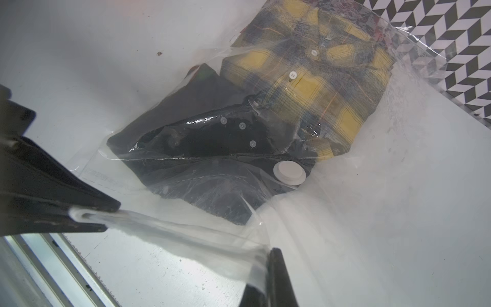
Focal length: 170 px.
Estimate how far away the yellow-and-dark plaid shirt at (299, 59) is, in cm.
32.0
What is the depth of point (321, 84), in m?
0.287
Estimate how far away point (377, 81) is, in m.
0.345
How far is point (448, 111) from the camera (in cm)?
36.9
